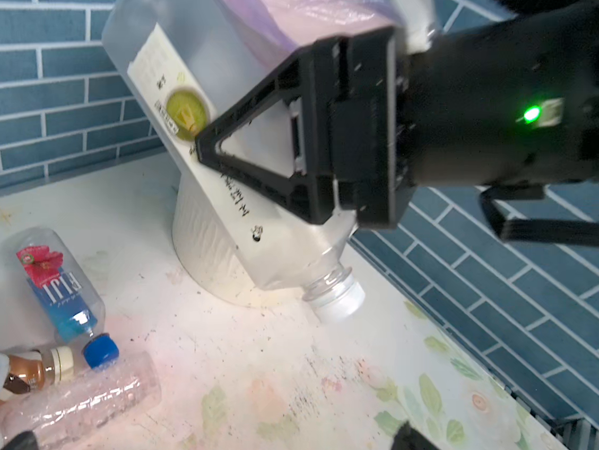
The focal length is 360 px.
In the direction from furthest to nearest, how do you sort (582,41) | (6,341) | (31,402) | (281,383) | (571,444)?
(571,444) > (281,383) > (6,341) > (31,402) > (582,41)

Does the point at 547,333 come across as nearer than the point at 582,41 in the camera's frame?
No

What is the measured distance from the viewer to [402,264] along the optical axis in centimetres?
71.6

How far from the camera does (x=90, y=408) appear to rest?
0.31 meters

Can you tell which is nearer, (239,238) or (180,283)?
(239,238)

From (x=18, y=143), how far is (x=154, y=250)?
232 millimetres

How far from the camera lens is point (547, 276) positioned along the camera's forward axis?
59.8 cm

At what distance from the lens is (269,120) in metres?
0.19

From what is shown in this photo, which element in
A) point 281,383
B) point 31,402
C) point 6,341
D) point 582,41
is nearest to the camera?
point 582,41

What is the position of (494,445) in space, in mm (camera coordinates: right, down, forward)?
(242, 267, 529)

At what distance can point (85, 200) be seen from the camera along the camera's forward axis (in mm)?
462

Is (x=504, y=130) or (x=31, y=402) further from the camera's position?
(x=31, y=402)

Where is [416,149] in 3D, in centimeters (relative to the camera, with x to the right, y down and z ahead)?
(4.1, -2.6, 14.8)

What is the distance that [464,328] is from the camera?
691 millimetres

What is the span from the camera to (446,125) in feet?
0.46

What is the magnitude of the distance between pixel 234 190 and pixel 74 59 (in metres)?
0.38

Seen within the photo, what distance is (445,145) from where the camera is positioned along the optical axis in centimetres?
14.3

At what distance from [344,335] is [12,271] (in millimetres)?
440

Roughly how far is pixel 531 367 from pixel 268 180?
0.64 m

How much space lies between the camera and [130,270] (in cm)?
42.6

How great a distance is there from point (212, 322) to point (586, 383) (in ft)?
1.79

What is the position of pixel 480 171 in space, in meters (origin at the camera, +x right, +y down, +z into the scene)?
(0.060, -0.017, 0.144)

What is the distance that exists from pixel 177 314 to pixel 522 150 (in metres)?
0.38
